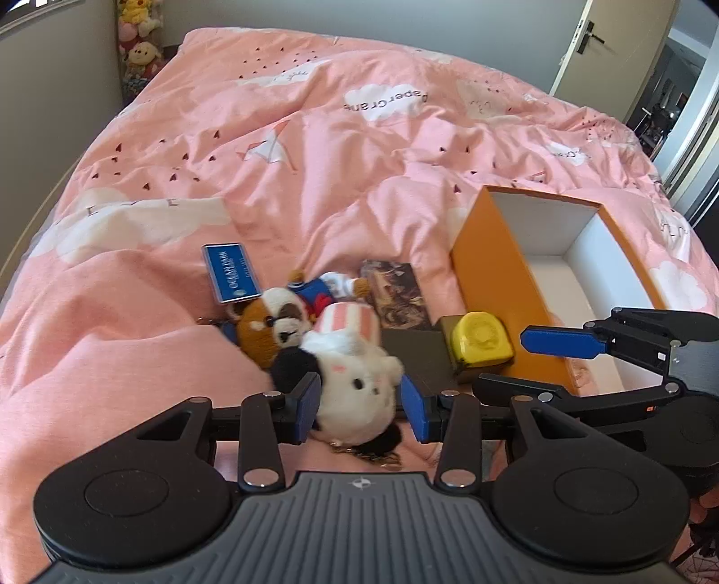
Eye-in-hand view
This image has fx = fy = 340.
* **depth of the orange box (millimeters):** 320
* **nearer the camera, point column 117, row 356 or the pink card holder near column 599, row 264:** no pink card holder in this image
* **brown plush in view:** true
